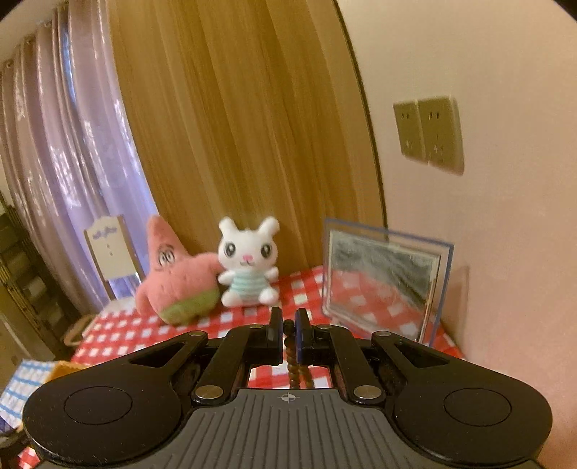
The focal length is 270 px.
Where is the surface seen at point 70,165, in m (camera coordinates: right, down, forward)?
(-1.392, -0.536, 1.252)

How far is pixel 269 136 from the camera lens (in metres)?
0.52

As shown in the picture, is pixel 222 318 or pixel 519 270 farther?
pixel 222 318

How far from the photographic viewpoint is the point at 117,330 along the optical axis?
59.9 cm

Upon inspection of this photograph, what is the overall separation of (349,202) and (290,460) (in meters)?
0.59

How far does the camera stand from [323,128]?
0.52 m

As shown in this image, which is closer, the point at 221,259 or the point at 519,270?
the point at 519,270

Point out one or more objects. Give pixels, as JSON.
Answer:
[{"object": "dangling bead string", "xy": [291, 364]}]

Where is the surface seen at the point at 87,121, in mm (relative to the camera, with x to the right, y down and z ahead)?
(-1214, -775, 1164)

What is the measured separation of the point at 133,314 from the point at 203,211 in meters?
0.37

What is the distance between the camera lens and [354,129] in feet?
1.71

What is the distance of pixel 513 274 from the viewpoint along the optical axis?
200 millimetres

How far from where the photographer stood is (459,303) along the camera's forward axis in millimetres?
323

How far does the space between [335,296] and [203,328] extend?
295mm

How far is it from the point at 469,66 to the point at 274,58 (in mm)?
408

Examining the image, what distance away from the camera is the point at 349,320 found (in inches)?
16.81

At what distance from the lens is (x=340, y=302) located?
0.43 metres

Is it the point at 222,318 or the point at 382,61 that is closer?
the point at 382,61
